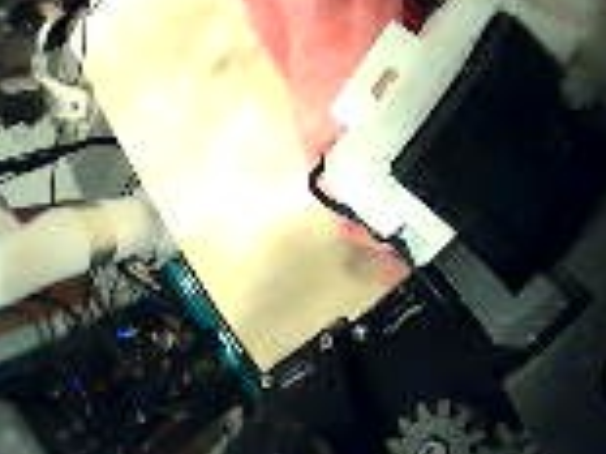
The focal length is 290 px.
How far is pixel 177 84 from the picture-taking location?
0.34 metres

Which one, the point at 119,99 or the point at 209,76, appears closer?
the point at 209,76

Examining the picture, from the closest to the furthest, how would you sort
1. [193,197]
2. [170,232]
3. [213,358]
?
[193,197], [170,232], [213,358]

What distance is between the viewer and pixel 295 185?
0.33m

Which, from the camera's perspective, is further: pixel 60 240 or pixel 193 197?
pixel 193 197

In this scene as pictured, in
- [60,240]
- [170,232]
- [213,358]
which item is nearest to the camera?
[60,240]

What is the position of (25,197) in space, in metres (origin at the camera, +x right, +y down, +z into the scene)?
(-1.515, -0.089, 1.176)

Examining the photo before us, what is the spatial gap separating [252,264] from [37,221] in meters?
0.28

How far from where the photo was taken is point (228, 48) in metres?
0.31

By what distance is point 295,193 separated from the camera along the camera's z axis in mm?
327

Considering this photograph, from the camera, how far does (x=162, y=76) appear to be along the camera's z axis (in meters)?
0.35

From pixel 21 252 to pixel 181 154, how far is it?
23.9 cm

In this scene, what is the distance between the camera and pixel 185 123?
0.35 metres

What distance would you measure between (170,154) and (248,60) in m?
0.17

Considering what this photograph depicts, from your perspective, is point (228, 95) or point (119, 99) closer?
point (228, 95)

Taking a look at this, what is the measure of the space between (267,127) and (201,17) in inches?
7.16

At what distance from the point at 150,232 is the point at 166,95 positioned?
0.21m

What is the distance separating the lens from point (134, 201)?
0.41m

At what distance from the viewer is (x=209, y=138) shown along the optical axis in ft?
1.14

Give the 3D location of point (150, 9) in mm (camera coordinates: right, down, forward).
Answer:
(-220, -326, 326)

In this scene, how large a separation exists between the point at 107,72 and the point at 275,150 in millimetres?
355

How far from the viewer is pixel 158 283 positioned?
51.8cm

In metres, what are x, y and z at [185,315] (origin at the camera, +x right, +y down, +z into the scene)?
(-0.205, 0.167, 0.510)
